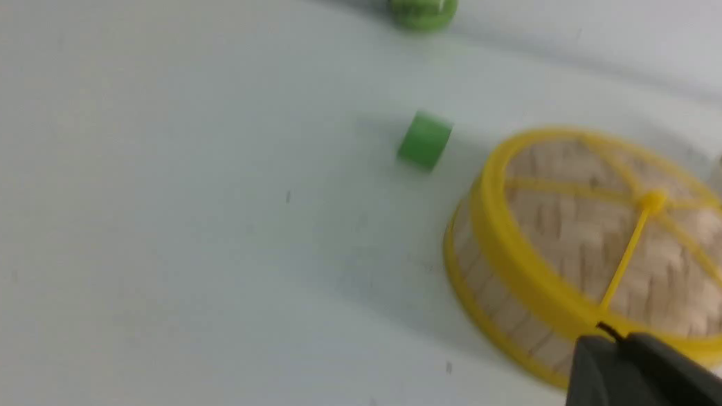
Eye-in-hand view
Input: From this vantage point, how far off is the lid at (x=624, y=239)?
[a] 402 millimeters
[b] 645 millimeters
Output: [a]
Input: depth of the point at (x=284, y=291)
[a] 410 millimeters
[b] 606 millimeters
Output: [a]
Input: I'd like the distance from the camera to the point at (x=603, y=225).
[a] 1243 millimeters
[b] 407 millimeters
[c] 711 millimeters
[d] 2173 millimeters
Output: [b]
